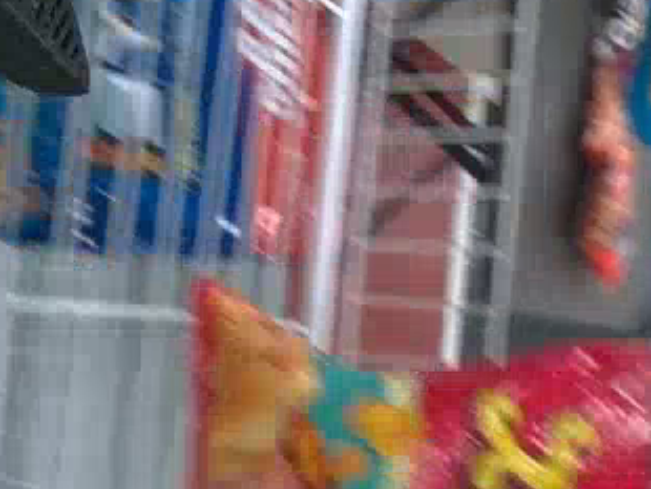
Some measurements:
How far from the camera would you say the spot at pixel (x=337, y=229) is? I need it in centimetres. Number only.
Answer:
43.0
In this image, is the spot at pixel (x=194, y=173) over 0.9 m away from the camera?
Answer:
No.
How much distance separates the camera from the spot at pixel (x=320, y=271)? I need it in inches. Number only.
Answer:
16.6
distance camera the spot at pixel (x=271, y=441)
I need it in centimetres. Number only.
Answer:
30.1
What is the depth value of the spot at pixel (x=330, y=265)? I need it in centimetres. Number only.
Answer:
42.9
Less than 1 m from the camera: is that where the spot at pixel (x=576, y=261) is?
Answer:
No.
